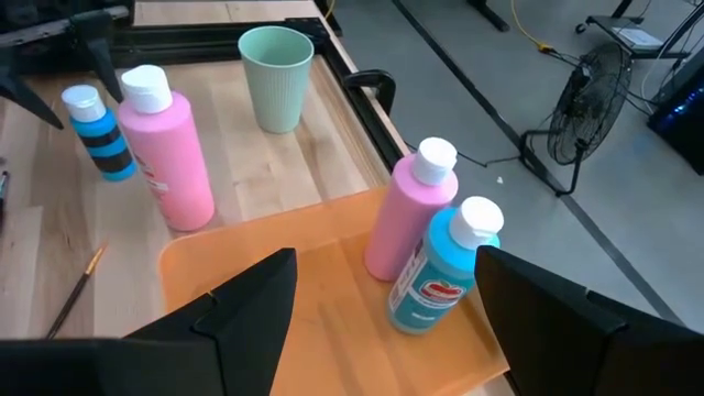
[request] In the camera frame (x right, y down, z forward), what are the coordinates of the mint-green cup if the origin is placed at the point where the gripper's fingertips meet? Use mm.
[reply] [-110, -198, 313]
